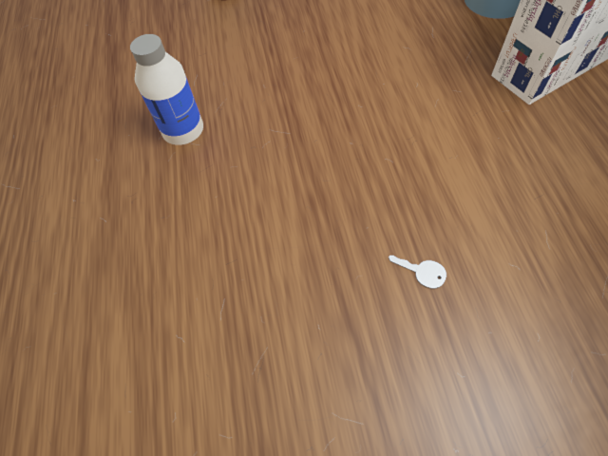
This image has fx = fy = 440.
Prompt: I need to know: is the bottle at x=165, y=91 over 40 inches from the camera?
Response: no

Prompt: Work out how far the key at x=424, y=272 is from the camera's viewpoint.
Response: 16.1 inches, roughly.

Prompt: Judge whether the surface at x=595, y=67 lies more than 40 inches away from the camera.
Response: no

Prompt: What's the camera depth reading for the surface at x=181, y=81?
Response: About 17.6 inches.

Prompt: From the key at x=424, y=272, how far is the bottle at x=165, y=91?
Response: Looks like 12.1 inches.

Prompt: Say the depth of the surface at x=503, y=4.
Response: Depth: 22.1 inches.

